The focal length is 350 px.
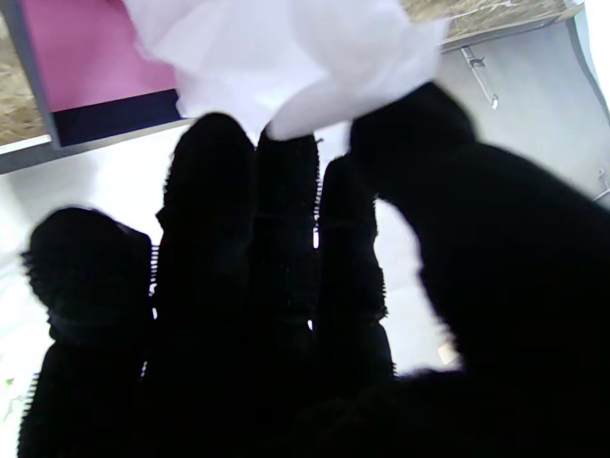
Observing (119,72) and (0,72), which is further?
(0,72)

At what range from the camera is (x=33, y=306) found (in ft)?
1.070

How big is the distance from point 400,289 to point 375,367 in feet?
1.472

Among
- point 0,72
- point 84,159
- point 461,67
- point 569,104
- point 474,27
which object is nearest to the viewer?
point 0,72

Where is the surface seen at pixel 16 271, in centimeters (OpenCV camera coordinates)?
(-29.4, 4.4, 32.0)

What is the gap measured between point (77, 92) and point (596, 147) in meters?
0.982

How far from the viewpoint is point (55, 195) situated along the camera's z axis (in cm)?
34.2

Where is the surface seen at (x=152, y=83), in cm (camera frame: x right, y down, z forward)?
(-7.4, -7.1, 16.1)

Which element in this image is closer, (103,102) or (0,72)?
(103,102)

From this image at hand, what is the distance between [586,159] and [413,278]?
1.708 ft

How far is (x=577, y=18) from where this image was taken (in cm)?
85.3

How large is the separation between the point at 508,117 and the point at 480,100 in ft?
0.231

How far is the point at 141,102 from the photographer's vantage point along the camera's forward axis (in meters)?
0.167

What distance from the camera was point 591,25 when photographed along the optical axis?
85.3cm

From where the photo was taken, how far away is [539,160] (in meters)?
0.705

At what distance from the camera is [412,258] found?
0.554m

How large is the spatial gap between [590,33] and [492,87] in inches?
15.39

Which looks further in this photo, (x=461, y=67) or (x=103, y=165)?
(x=461, y=67)

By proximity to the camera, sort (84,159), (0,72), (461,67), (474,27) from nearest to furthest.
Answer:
(0,72) → (84,159) → (474,27) → (461,67)

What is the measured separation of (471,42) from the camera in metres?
0.639

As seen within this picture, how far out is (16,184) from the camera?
323 millimetres

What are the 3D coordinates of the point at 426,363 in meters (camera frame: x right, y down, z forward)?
(0.172, 0.194, 0.525)

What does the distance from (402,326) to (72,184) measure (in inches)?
18.48
